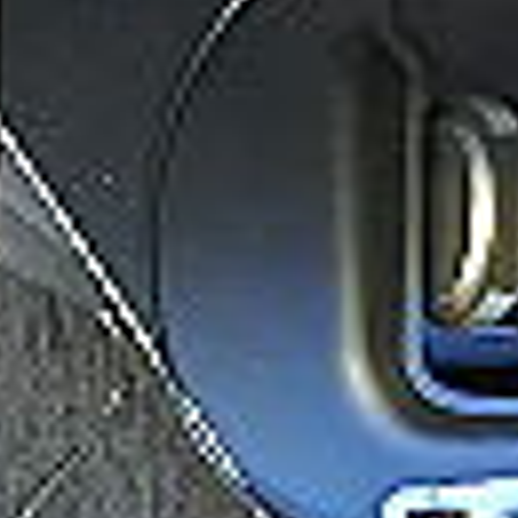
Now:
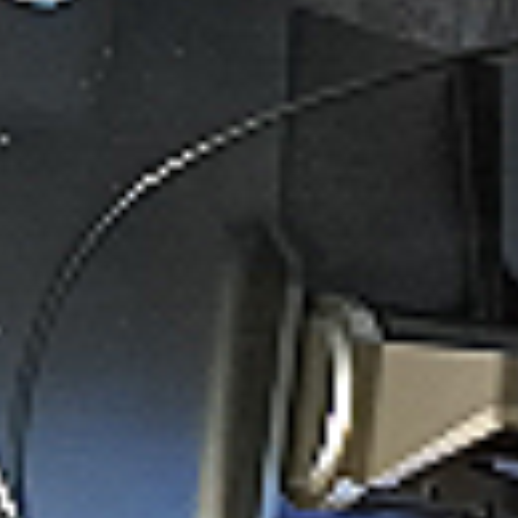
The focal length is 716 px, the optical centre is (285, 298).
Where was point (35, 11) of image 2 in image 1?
out of view
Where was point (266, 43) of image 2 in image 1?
out of view
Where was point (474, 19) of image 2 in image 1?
out of view
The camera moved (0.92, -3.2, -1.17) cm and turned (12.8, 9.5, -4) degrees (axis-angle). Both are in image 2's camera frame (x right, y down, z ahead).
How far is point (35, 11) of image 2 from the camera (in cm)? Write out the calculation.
Match in image 1: out of view, so can't triangulate
Estimated depth ≈ 42.9 cm
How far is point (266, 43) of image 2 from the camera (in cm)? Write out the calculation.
Match in image 1: out of view, so can't triangulate
Estimated depth ≈ 50.1 cm
